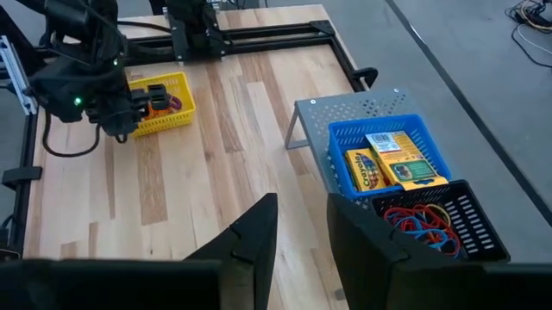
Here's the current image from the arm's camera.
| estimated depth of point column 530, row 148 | 181.3 centimetres. |
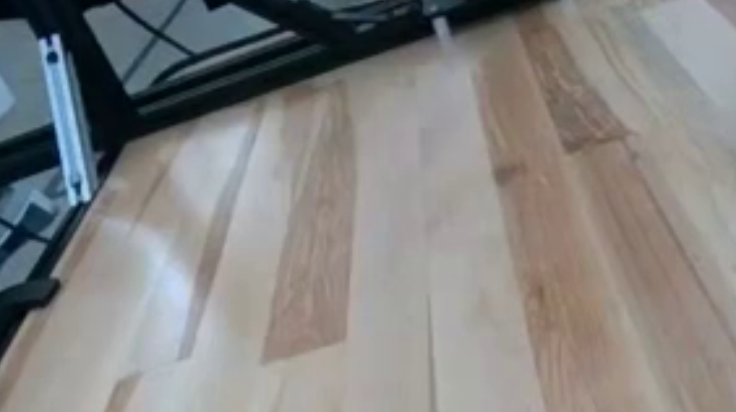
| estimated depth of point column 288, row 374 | 40.6 centimetres. |
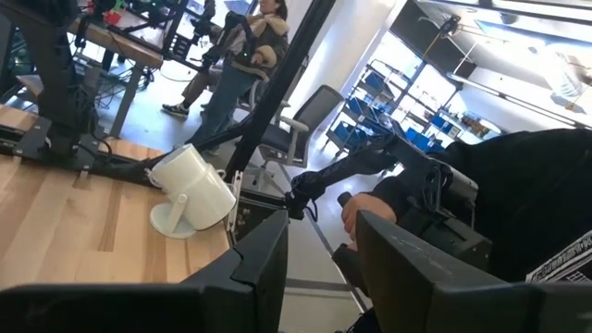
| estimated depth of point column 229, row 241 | 68.8 centimetres. |
